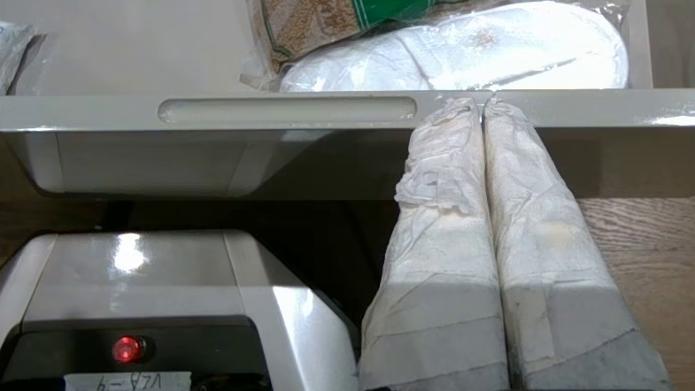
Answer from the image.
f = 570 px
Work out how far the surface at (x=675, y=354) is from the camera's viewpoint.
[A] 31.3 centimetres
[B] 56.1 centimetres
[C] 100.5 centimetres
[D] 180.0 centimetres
[C] 100.5 centimetres
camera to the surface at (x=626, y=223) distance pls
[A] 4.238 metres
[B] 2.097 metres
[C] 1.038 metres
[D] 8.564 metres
[C] 1.038 metres
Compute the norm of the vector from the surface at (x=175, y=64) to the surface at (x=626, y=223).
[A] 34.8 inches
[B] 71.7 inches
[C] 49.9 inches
[A] 34.8 inches
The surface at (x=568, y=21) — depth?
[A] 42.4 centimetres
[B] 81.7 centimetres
[A] 42.4 centimetres
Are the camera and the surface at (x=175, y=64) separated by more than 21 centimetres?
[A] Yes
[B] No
[A] Yes
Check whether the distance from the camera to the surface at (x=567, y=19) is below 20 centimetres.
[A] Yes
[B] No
[B] No
